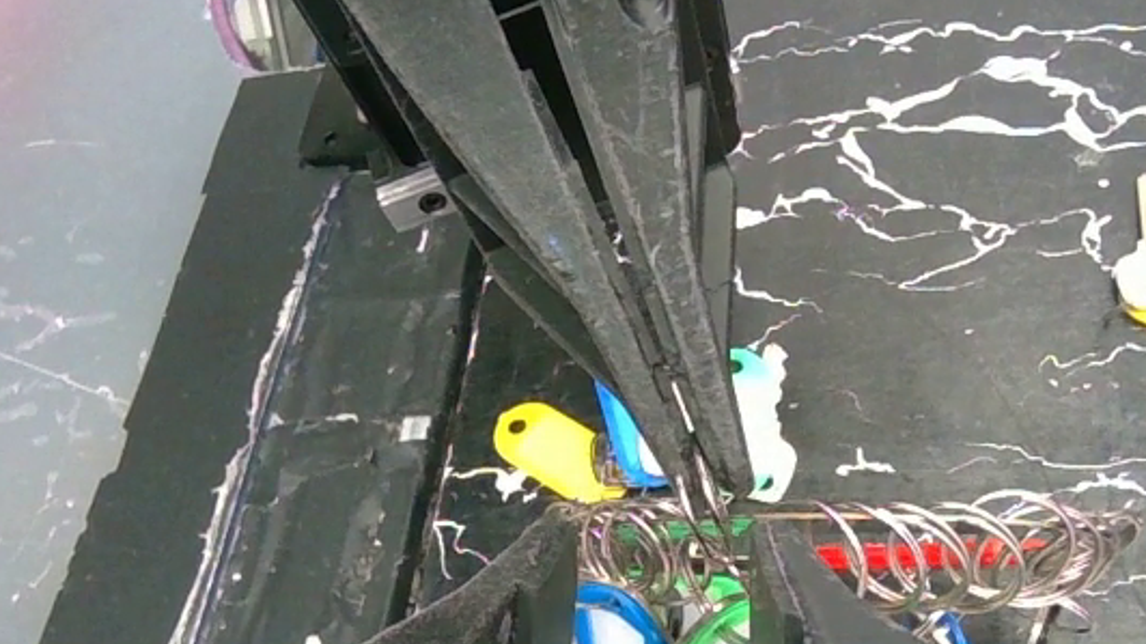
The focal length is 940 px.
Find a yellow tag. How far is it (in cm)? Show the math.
Location: (541, 440)
Edges: (543, 482), (581, 424)
Size in pixels = √((581 - 543)² + (482 - 424)²) = 69 px
Real size ≈ 2.1 cm
Depth = focal length × real size / size in pixels = 940 × 2.1 / 69 = 28.6 cm
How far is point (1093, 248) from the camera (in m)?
0.289
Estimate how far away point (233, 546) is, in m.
0.300
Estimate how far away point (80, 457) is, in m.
0.326
